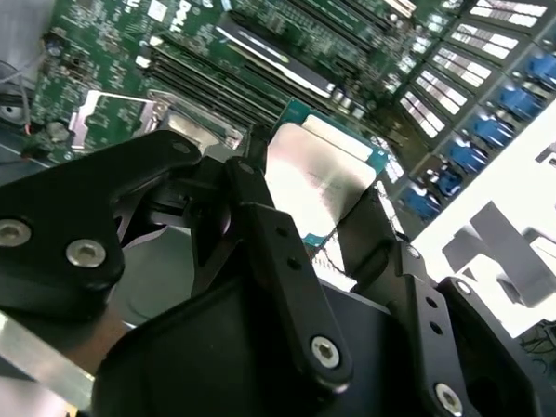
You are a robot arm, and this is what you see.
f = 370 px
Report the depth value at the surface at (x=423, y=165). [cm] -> 24.3 cm
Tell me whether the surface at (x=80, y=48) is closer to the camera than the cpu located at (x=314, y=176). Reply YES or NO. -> NO
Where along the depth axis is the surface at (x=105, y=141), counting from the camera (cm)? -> 35.3 cm
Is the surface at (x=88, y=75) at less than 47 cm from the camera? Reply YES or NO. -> YES
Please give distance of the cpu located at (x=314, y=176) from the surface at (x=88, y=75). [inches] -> 10.7 in
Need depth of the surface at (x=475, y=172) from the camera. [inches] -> 8.4 in
